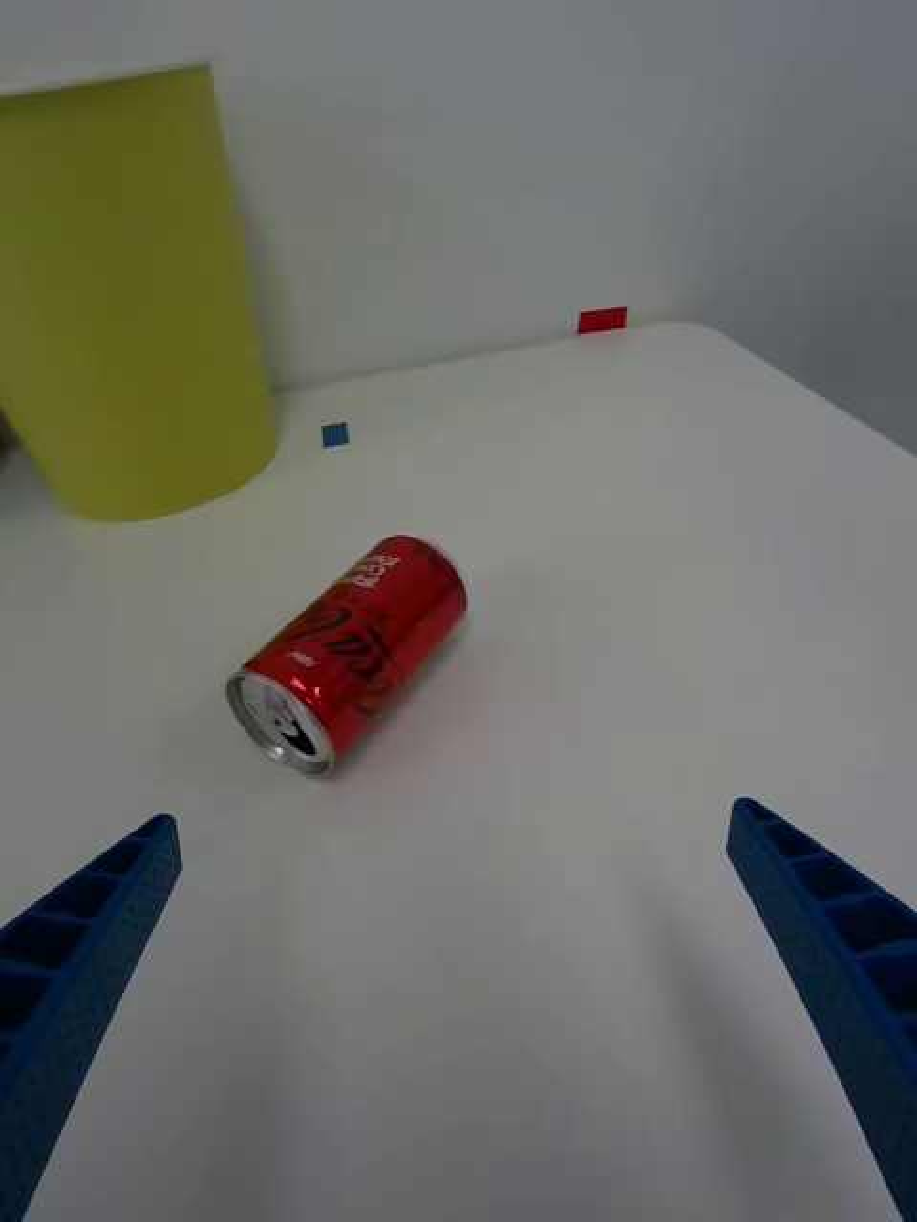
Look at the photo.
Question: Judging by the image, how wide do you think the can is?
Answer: 50mm

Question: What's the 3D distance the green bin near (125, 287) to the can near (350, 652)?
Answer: 253mm

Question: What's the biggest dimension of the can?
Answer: 112mm

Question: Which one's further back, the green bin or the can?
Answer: the green bin

